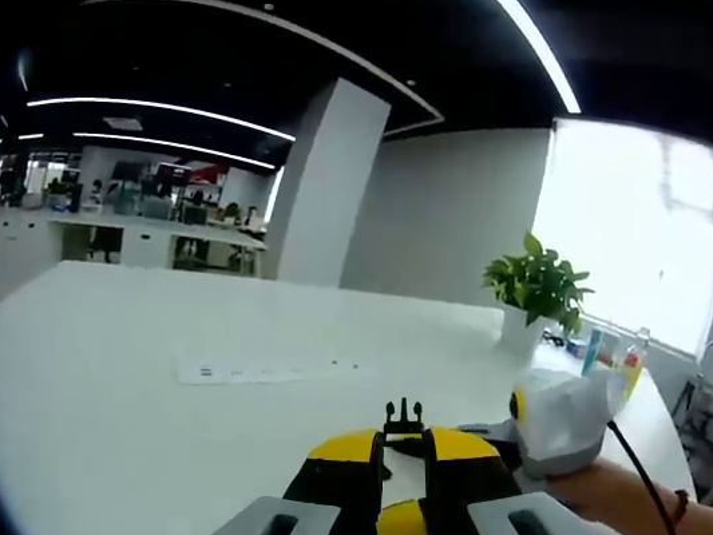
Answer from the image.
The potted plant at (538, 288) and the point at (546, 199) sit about 6.3ft from each other.
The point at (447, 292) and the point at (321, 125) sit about 6.9ft from each other.
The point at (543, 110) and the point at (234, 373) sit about 10.8ft from each other.
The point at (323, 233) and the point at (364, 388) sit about 7.8ft from each other.
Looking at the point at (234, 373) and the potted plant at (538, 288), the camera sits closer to the point at (234, 373).
